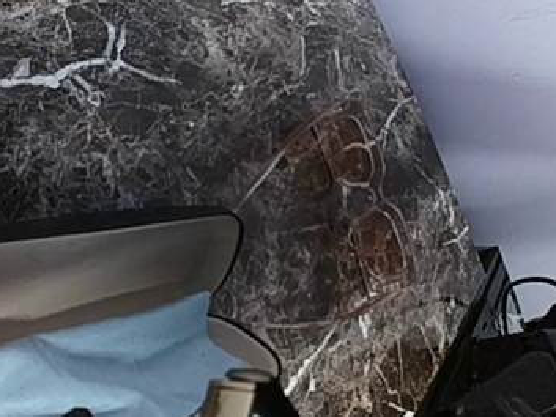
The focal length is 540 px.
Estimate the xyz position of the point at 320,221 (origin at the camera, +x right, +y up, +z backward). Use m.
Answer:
(0.031, -0.009, -0.391)

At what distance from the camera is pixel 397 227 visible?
48.0 centimetres

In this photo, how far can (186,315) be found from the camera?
0.26 metres

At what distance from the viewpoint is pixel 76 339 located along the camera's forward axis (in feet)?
0.69

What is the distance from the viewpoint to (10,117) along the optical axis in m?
0.23

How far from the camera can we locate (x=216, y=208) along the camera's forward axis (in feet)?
0.81

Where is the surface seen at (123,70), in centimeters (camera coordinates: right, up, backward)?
(-8.6, 7.6, -28.4)

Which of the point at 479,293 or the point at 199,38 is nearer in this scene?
the point at 199,38

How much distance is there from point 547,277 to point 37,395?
0.66 metres

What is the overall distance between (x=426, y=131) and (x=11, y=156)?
0.47 meters

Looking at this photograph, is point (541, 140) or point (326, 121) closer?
point (326, 121)

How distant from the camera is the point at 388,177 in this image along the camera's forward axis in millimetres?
490

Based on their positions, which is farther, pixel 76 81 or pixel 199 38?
pixel 199 38

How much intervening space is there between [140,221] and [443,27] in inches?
21.20

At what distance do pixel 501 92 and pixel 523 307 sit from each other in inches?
12.09

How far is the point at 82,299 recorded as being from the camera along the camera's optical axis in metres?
0.23

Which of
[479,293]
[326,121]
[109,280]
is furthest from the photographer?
[479,293]

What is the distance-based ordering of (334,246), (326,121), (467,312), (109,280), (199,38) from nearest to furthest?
1. (109,280)
2. (199,38)
3. (334,246)
4. (326,121)
5. (467,312)

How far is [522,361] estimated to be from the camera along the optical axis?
14.0cm

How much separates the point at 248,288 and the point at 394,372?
0.560 feet

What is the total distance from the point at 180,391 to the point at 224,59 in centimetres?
22.2

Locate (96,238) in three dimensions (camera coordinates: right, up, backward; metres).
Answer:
(-0.068, -0.012, -0.197)

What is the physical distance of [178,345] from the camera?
25.2 cm
